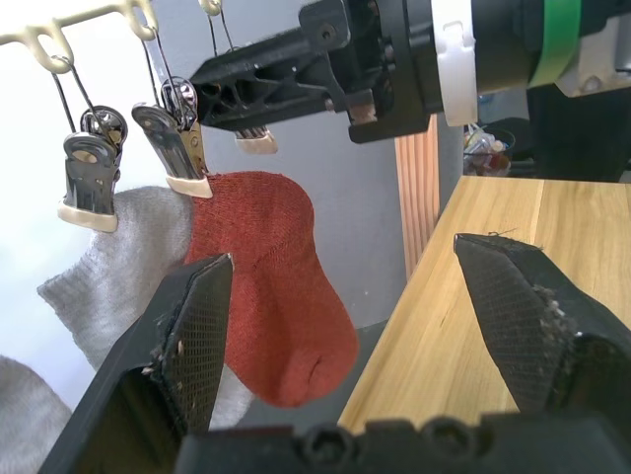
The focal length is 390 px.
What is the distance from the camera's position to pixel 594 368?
6.2 cm

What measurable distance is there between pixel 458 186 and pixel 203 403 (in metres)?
0.494

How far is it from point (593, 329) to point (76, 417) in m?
0.082

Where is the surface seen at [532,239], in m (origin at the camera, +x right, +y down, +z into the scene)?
(0.221, 0.004, 0.390)

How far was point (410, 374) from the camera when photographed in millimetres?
296

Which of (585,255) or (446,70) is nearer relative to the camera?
(446,70)

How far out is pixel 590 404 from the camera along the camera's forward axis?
63 mm

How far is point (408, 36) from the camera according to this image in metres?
0.120

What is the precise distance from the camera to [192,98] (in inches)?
5.53

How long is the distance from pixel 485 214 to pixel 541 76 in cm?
34.1

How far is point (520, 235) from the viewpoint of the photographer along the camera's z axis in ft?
1.312

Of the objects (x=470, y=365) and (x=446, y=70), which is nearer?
(x=446, y=70)

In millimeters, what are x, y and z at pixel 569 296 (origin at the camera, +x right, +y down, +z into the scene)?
(45, 11, 68)

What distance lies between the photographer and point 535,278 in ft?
0.240

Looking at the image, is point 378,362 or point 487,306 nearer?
point 487,306

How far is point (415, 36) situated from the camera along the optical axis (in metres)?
0.120

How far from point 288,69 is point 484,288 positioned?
95 millimetres
